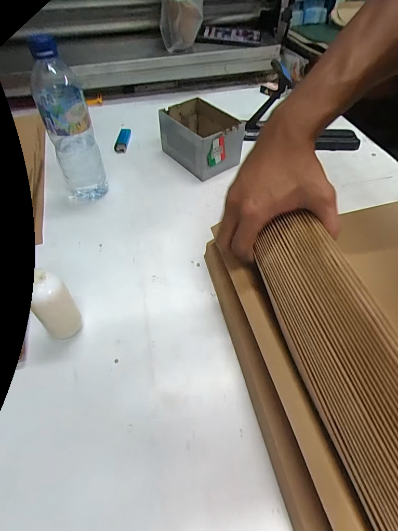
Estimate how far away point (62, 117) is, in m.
0.426
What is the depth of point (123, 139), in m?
0.640
